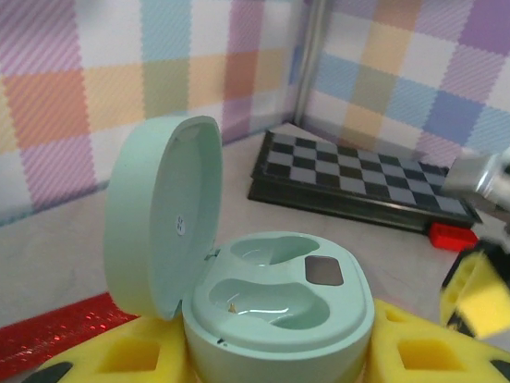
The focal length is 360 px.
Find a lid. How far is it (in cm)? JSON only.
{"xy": [162, 259], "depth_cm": 7.1}
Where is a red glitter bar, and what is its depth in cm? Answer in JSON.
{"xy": [18, 347], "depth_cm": 27.9}
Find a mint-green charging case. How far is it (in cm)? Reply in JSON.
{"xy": [276, 304], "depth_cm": 7.6}
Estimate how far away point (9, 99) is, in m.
0.403
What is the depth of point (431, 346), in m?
0.067
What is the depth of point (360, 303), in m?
0.072
